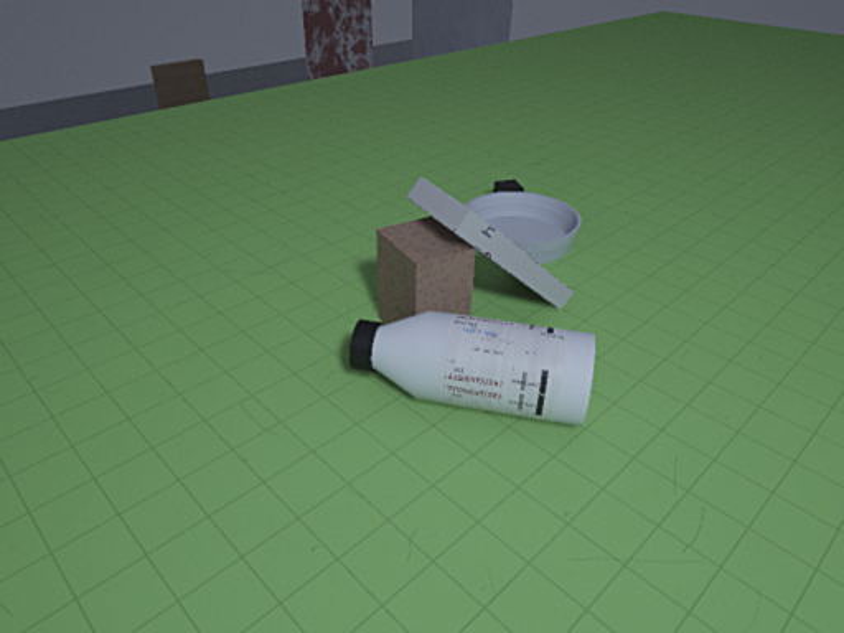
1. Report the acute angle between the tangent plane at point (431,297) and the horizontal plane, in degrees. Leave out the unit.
90
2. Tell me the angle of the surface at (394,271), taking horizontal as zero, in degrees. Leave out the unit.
90
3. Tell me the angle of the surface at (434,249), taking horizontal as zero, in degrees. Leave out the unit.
1
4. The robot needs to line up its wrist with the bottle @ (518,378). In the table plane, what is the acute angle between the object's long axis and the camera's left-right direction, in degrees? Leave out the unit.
13
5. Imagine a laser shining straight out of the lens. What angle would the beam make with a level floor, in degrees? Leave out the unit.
34
